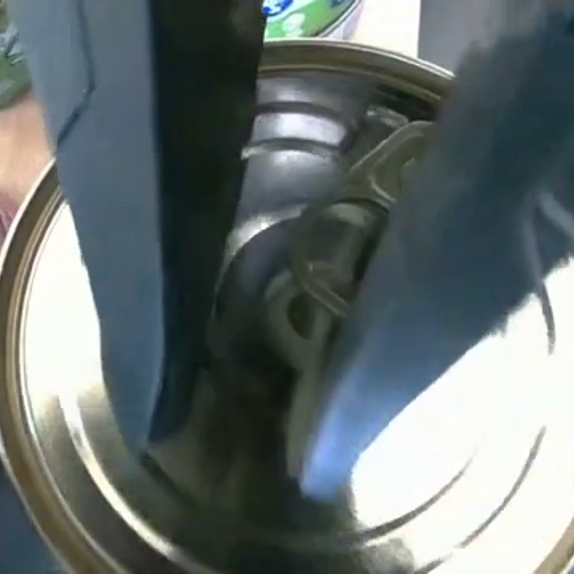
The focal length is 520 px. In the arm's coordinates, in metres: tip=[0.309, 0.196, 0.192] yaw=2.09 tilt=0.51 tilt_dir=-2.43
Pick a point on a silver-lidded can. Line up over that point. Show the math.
Silver-lidded can: pixel (482, 487)
Going straight down, the gripper lands at: (288, 382)
Gap right in the image ≈ 0.027 m
Gap up in the image ≈ -0.013 m
Image right, in the arm's axes = (cos(yaw), sin(yaw)) = (cos(2.09), sin(2.09)) = (-0.496, 0.868)
Image up, in the arm's axes = (-sin(yaw), cos(yaw)) = (-0.868, -0.496)
Move = gap right × image right + gap up × image up = 0.027 × (-0.496, 0.868) + (-0.013) × (-0.868, -0.496) = (-0.002, 0.030) m
Target = tip + move = (0.309, 0.196) + (-0.002, 0.030) = (0.307, 0.226) m
Distance to move = √((-0.002)² + 0.030²) = 0.030 m
Lined up to begin with (within 0.02 m)? 0.030 ≥ 0.02, so no
